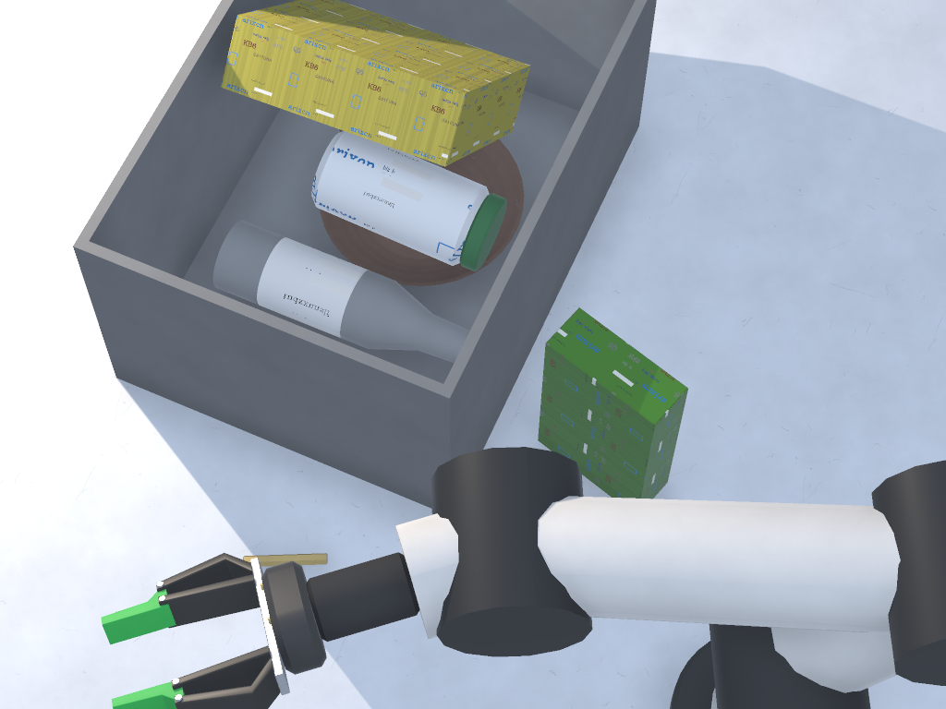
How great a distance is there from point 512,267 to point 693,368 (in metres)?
0.270

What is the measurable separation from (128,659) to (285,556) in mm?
143

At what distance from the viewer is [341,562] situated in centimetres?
168.3

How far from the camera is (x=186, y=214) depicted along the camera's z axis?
1737mm

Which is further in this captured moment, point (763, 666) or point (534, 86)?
point (534, 86)

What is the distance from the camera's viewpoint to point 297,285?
172.5cm

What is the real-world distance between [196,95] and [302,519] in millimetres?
343

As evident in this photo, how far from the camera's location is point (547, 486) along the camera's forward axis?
4.711ft

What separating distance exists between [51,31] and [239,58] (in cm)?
33.7

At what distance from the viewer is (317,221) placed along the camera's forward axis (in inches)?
71.52

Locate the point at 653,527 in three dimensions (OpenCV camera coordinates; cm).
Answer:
(11.7, 11.2, 138.8)

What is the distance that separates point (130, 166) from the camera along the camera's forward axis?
1.587 metres

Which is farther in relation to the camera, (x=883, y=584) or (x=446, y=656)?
(x=446, y=656)

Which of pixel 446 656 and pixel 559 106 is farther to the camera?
pixel 559 106

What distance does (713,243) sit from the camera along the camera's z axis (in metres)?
1.813

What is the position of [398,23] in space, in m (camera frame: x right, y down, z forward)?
(-0.061, -0.272, 1.758)

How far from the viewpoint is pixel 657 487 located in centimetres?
169.3
